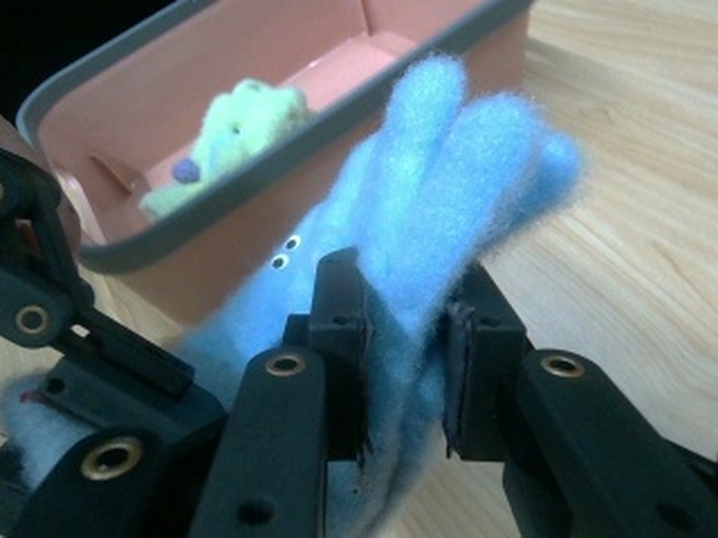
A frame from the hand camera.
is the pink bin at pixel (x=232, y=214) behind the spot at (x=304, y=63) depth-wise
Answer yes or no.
no

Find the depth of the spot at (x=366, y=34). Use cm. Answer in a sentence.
The camera sees the spot at (x=366, y=34) at a depth of 39.5 cm.

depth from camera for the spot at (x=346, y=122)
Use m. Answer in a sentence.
Seen from the camera, the spot at (x=346, y=122) lies at a depth of 0.212 m.

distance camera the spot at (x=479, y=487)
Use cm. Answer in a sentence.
The distance from the camera to the spot at (x=479, y=487) is 19.0 cm.

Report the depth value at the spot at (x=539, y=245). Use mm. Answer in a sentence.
The distance from the camera to the spot at (x=539, y=245) is 246 mm.

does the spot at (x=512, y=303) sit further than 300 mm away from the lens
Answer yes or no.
no

